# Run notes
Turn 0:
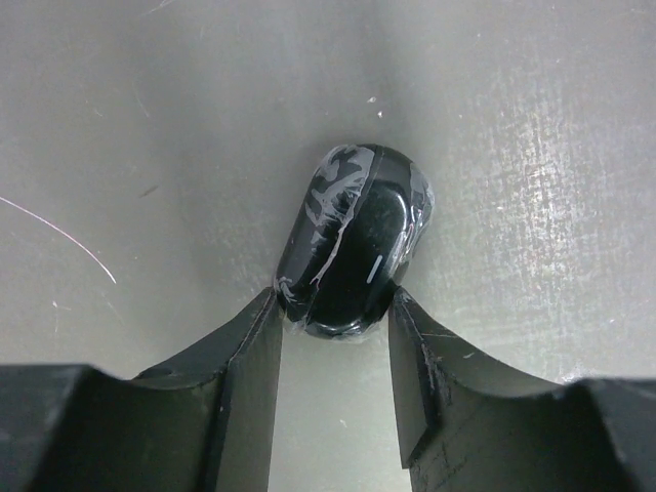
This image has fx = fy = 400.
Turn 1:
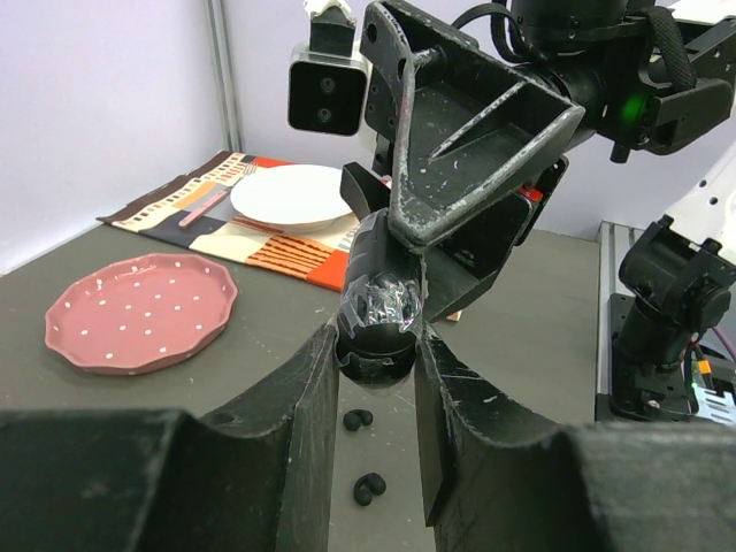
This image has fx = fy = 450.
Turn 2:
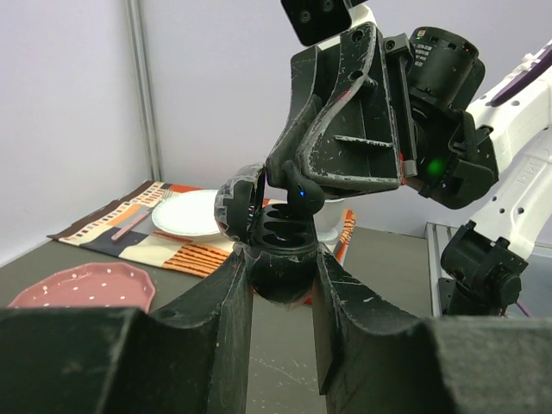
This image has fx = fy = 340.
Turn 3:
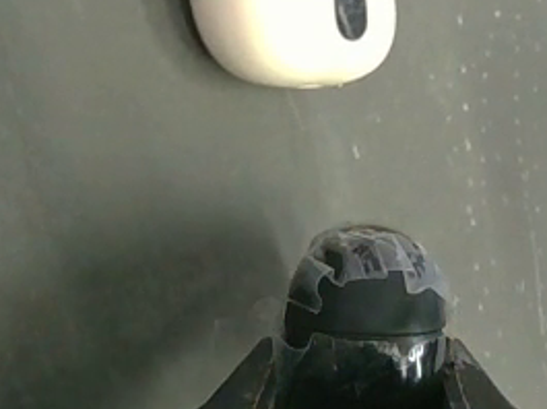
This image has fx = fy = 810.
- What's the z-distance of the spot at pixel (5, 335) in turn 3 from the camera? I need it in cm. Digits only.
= 12.4
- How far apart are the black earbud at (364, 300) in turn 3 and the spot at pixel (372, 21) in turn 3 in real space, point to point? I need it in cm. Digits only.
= 7.8
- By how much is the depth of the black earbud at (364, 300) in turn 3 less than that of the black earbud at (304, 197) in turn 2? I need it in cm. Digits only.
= 2.6
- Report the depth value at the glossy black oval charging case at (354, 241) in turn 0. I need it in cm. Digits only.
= 12.1
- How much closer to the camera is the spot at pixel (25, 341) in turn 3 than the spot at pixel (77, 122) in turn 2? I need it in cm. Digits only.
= 57.5
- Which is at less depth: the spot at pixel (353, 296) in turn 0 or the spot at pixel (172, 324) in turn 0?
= spot at pixel (353, 296) in turn 0
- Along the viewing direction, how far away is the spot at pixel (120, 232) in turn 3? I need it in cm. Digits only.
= 14.3
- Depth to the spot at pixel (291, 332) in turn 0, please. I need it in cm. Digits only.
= 15.6
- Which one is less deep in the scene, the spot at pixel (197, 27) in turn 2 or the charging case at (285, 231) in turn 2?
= charging case at (285, 231) in turn 2
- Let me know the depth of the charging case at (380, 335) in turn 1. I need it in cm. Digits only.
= 11.7
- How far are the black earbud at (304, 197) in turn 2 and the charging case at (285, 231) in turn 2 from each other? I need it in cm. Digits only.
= 1.6
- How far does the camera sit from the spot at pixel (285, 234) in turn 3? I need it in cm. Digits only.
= 17.7
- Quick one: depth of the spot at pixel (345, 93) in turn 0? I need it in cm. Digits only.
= 12.7
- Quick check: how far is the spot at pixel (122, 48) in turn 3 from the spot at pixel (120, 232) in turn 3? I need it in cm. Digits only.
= 3.2
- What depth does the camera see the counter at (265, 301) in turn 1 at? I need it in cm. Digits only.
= 54.5
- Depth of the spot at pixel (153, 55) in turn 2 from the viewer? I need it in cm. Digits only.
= 81.6
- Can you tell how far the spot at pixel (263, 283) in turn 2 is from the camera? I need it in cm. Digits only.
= 11.4
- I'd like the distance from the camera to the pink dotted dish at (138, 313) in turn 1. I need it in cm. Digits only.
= 50.3
